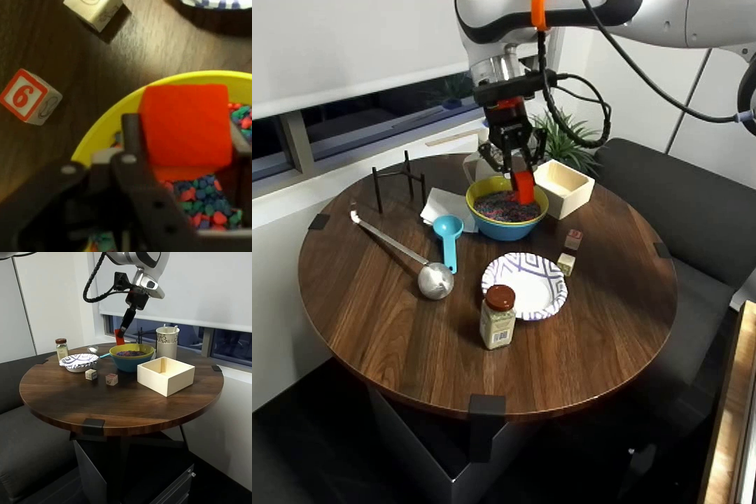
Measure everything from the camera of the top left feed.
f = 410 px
The point at (241, 203) has a depth from the camera of 0.148 m.
The point at (193, 34) has a depth from the camera of 0.306 m.
The orange block at (186, 122) has a depth from the camera of 0.152 m.
The point at (141, 39) has a depth from the camera of 0.313 m.
The point at (6, 7) has a depth from the camera of 0.339 m.
